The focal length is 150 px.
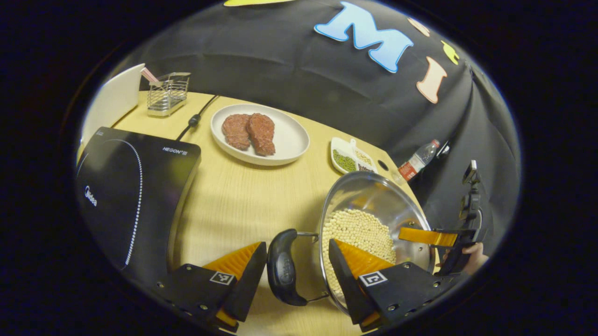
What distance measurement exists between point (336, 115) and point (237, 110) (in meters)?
0.368

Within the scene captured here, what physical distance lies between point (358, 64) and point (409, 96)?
31.5cm

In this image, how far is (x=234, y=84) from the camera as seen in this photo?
1.222 ft

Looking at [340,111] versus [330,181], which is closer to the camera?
[330,181]

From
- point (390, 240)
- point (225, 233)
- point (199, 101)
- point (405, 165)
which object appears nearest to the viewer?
point (225, 233)

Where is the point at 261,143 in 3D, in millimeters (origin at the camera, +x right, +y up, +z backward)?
(-67, 57, -253)

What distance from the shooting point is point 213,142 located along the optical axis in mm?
240

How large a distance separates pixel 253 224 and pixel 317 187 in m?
0.143

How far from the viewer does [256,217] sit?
18.5 cm

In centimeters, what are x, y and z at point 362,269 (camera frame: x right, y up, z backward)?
(4.7, -8.2, -7.9)

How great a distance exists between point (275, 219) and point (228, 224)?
0.066 metres

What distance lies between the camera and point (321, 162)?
0.339 meters

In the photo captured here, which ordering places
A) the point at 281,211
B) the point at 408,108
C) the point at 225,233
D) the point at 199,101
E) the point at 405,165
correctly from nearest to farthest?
1. the point at 225,233
2. the point at 281,211
3. the point at 199,101
4. the point at 405,165
5. the point at 408,108

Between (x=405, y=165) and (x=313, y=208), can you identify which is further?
(x=405, y=165)

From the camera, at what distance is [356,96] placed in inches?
18.34

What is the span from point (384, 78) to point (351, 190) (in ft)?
1.763

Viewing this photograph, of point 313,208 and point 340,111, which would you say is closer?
point 313,208

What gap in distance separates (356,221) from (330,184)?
0.101m

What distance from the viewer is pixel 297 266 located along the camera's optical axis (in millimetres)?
155

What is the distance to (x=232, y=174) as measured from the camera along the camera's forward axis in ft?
0.705

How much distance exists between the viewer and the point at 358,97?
1.539 ft

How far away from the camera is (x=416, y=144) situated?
690mm

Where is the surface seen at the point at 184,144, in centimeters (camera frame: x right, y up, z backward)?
(-15.5, 4.2, -15.6)
